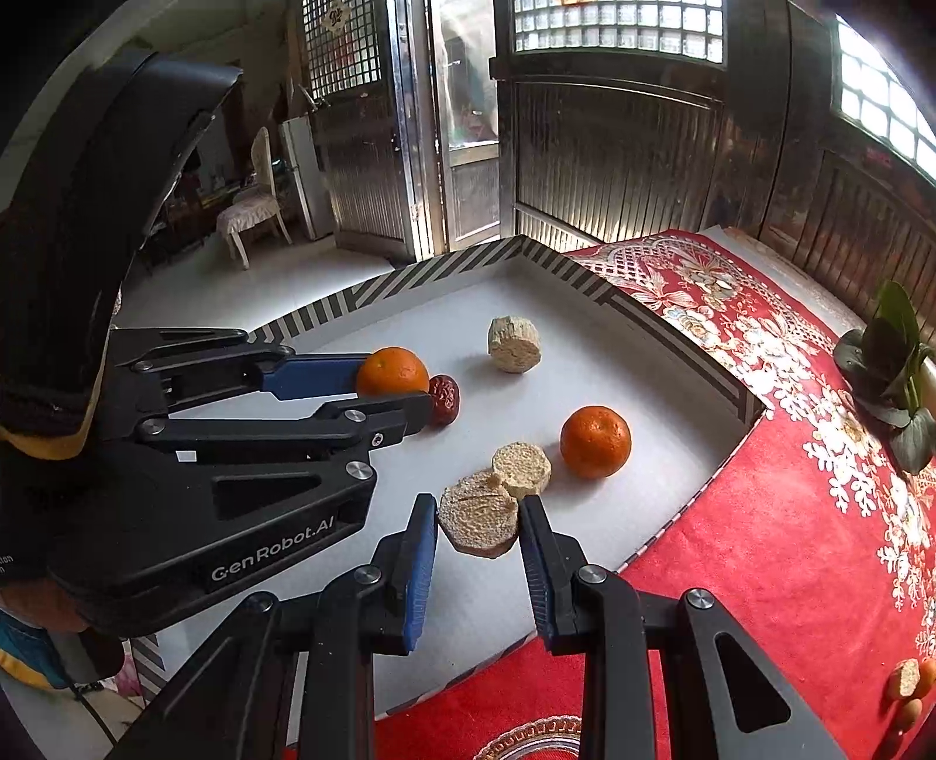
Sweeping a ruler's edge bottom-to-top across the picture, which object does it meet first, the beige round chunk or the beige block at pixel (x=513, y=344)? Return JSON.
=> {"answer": "the beige round chunk"}
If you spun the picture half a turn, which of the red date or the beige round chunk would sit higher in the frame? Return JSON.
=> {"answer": "the beige round chunk"}
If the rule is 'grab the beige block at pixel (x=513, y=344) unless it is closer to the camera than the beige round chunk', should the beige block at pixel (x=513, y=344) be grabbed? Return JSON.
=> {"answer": "yes"}
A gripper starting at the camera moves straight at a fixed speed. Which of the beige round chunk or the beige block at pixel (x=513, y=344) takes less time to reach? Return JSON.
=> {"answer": "the beige round chunk"}
